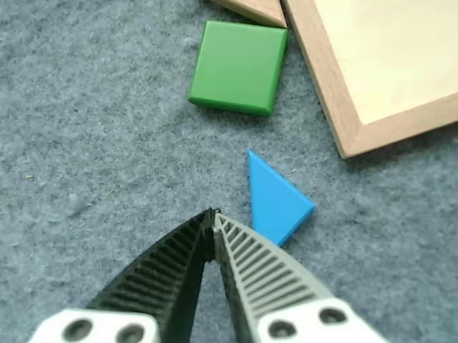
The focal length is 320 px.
Is the green square more than 7 cm wide, edge to edge? Format: JSON
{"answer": false}
Distance between the green square at (240, 55) and the small blue triangle at (280, 207) please
Give it in centimetres. A rough figure will do. Format: JSON
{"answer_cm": 6}
